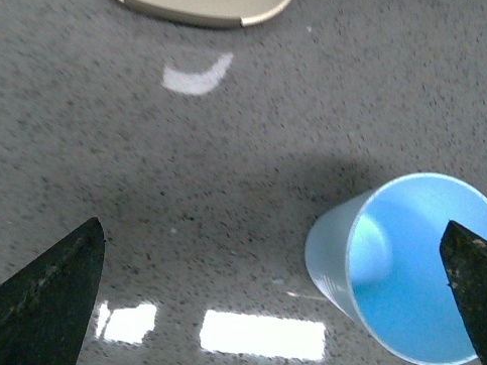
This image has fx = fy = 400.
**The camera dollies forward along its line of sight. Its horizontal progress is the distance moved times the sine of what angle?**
14°

